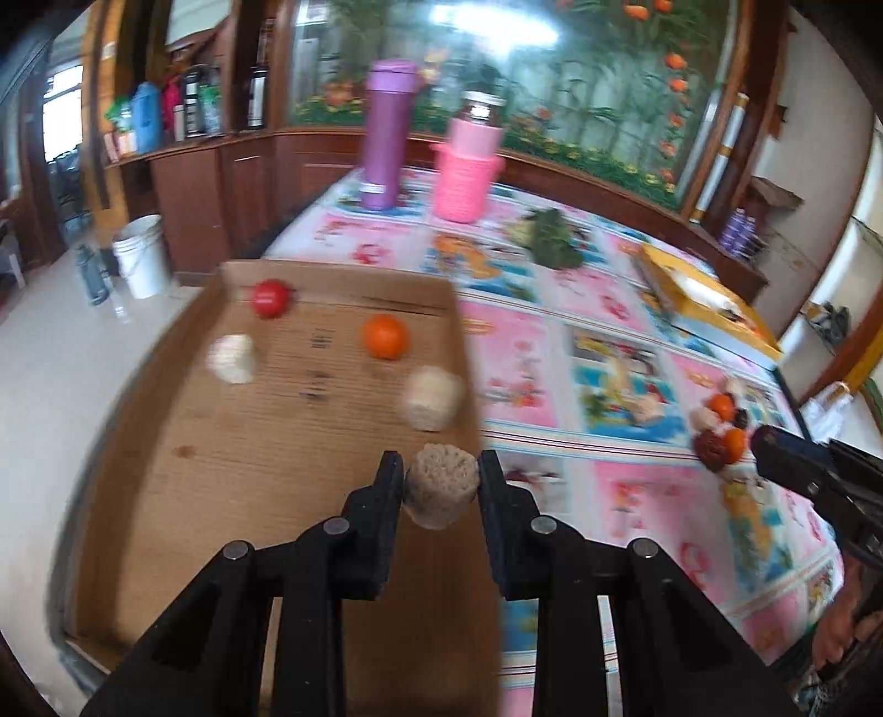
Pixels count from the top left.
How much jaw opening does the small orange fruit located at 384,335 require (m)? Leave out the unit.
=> 0.033
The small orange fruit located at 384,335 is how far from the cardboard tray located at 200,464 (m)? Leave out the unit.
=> 0.149
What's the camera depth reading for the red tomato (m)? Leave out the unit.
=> 0.238
